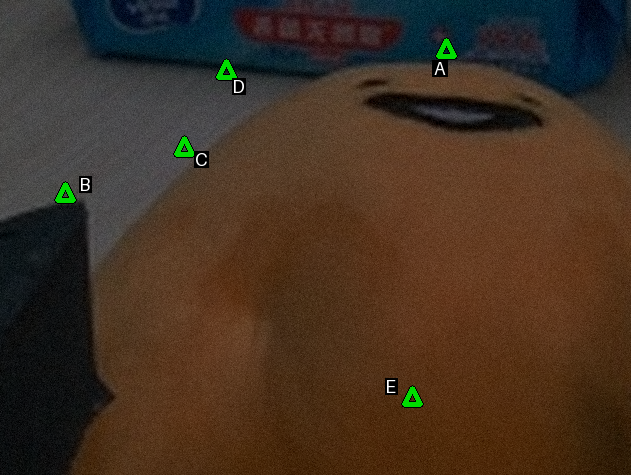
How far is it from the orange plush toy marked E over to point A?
approximately 0.250 m

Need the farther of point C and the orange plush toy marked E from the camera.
point C

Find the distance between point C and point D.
approximately 0.052 m

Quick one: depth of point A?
approximately 0.325 m

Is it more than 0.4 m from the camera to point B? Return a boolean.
false

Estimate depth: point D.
approximately 0.352 m

